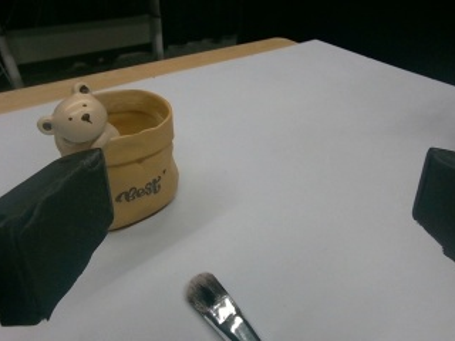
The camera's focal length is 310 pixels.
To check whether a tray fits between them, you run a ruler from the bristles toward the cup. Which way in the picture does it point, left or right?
Left
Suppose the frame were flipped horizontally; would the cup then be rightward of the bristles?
Yes
